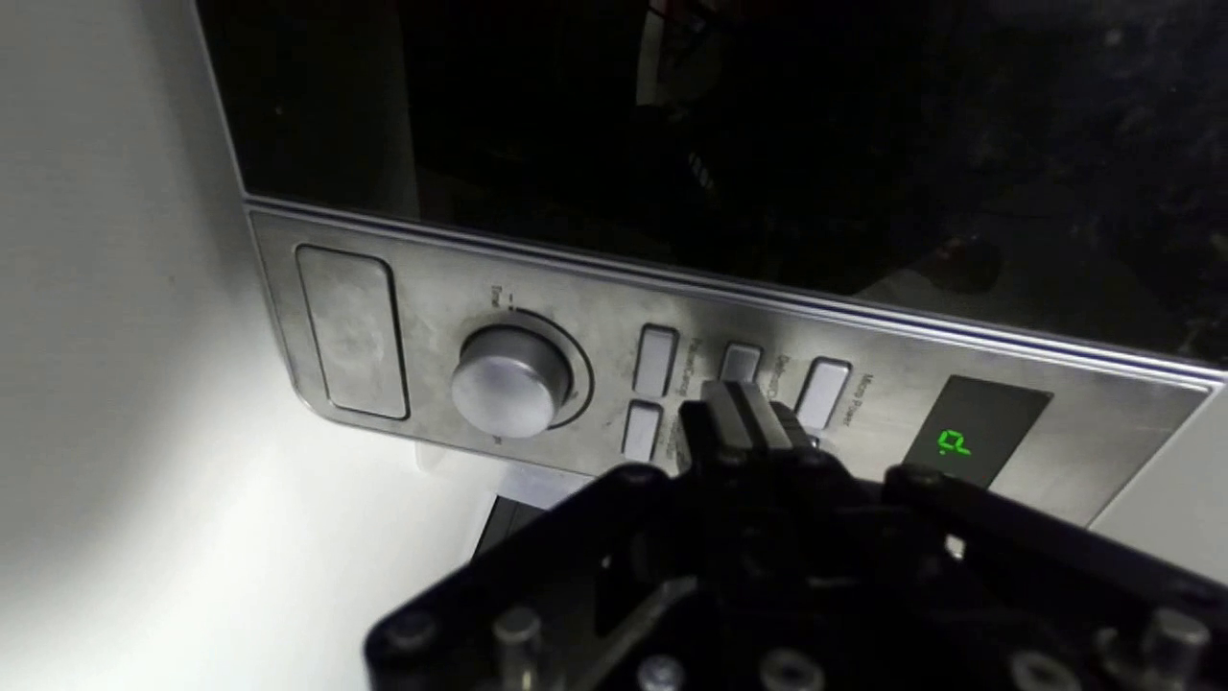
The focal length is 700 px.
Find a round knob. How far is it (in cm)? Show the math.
Position in the image: (513, 372)
Opposite edges: (460, 359), (559, 406)
Span in pixels = sqrt((559 - 460)^2 + (406 - 359)^2) = 110 px
True span ≈ 2.9 cm
Depth = focal length * true span / span in pixels = 700 * 2.9 / 110 = 18.5 cm
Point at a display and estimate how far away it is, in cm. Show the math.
Position in the image: (982, 416)
Opposite edges: (935, 403), (1014, 448)
Span in pixels = sqrt((1014 - 935)^2 + (448 - 403)^2) = 91 px
True span ≈ 2.4 cm
Depth = focal length * true span / span in pixels = 700 * 2.4 / 91 = 18.5 cm
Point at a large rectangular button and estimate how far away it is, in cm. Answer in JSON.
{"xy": [347, 279], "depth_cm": 19.0}
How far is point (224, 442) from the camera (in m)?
0.218
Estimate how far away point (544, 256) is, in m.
0.173
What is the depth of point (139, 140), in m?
0.163
